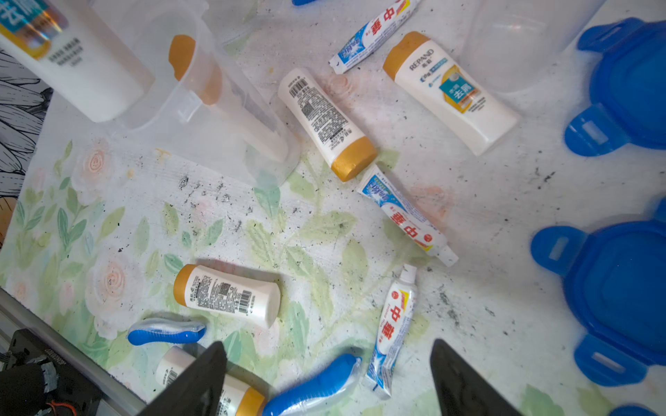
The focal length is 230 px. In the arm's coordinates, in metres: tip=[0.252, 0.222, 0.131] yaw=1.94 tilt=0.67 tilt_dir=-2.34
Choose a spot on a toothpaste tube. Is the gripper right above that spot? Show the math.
Toothpaste tube: pixel (394, 324)
Spot straight below the gripper: (370, 297)
Offset right in the picture ≈ 0.020 m
Offset up in the picture ≈ -0.016 m
Picture right, in the arm's axes = (cos(yaw), sin(yaw)) = (cos(1.94), sin(1.94)) = (-0.361, 0.933)
Picture up, in the arm's axes = (-sin(yaw), cos(yaw)) = (-0.933, -0.361)
Move = offset right · picture right + offset up · picture up = 0.020 · (-0.361, 0.933) + (-0.016) · (-0.933, -0.361) = (0.008, 0.024) m
New position = tip + move = (0.252, 0.222) + (0.008, 0.024) = (0.260, 0.246) m
Distance to move = √(0.008² + 0.024²) = 0.025 m
Lined up (within 0.02 m)? 0.025 ≥ 0.02, so no
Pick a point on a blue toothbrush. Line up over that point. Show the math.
Blue toothbrush: pixel (316, 387)
Spot straight below the gripper: (370, 297)
Offset right in the picture ≈ -0.046 m
Offset up in the picture ≈ -0.071 m
Picture right, in the arm's axes = (cos(yaw), sin(yaw)) = (cos(1.94), sin(1.94)) = (-0.361, 0.933)
Picture up, in the arm's axes = (-sin(yaw), cos(yaw)) = (-0.933, -0.361)
Move = offset right · picture right + offset up · picture up = -0.046 · (-0.361, 0.933) + (-0.071) · (-0.933, -0.361) = (0.083, -0.017) m
New position = tip + move = (0.252, 0.222) + (0.083, -0.017) = (0.335, 0.205) m
Distance to move = √(0.083² + (-0.017)²) = 0.085 m
Lined up before the move (within 0.02 m)? 0.085 ≥ 0.02, so no
